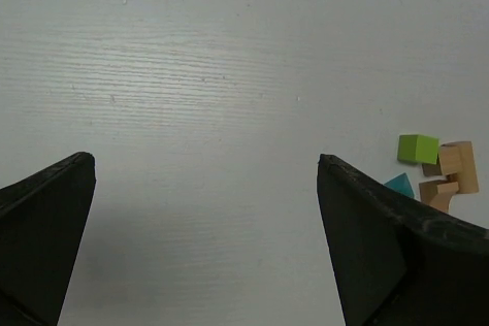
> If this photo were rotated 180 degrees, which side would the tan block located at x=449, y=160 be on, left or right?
Left.
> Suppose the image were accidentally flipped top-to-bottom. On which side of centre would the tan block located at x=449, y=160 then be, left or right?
Right.
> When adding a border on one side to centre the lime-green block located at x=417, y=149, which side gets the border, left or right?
Right.
